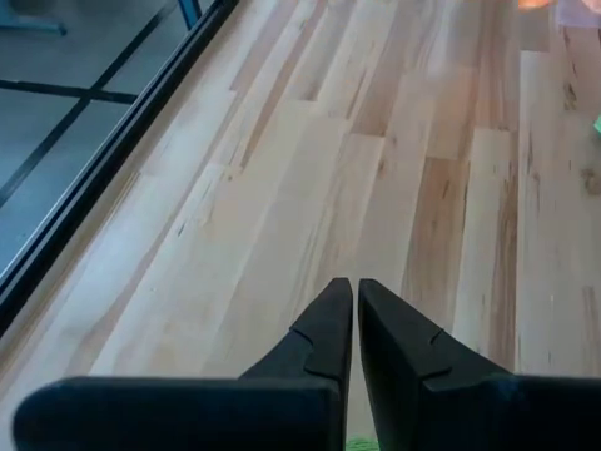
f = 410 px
the point at (6, 28) distance from the point at (266, 176) (cm)	303.3
depth to the point at (237, 313) (cm)	33.4
the point at (6, 28) z-depth (cm)	258.3
